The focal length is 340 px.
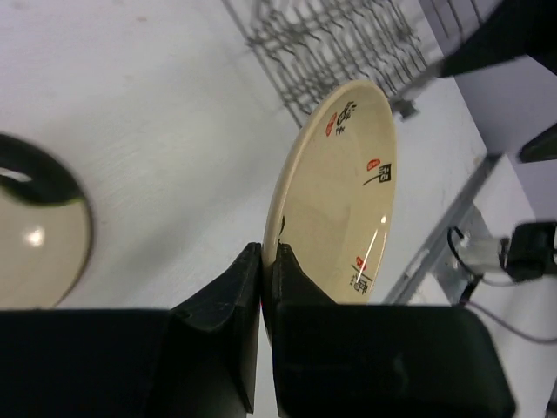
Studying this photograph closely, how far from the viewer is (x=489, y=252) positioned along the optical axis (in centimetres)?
57.2

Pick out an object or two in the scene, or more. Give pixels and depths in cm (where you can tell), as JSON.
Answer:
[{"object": "grey wire dish rack", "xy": [349, 43]}, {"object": "pale yellow patterned plate", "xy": [344, 192], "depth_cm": 21.3}]

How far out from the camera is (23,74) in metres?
0.302

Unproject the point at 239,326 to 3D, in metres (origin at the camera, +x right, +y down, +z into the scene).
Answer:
(-0.010, 0.027, 0.080)

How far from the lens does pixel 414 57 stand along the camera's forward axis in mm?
616

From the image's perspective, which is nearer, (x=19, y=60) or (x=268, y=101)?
(x=19, y=60)

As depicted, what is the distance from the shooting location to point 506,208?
0.740 m

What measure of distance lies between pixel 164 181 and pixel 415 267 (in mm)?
427

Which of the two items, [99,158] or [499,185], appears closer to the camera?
[99,158]

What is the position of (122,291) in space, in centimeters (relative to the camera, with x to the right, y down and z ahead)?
(-15.5, 7.6, 33.0)

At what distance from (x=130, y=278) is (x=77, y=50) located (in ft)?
0.751

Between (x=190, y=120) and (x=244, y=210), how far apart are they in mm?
119

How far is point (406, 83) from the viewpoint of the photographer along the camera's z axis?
23.47 inches

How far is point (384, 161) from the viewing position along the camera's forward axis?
0.215 meters

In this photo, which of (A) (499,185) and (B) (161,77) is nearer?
(B) (161,77)

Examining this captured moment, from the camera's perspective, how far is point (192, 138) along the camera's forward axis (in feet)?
1.254

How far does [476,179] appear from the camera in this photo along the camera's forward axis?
0.699 meters
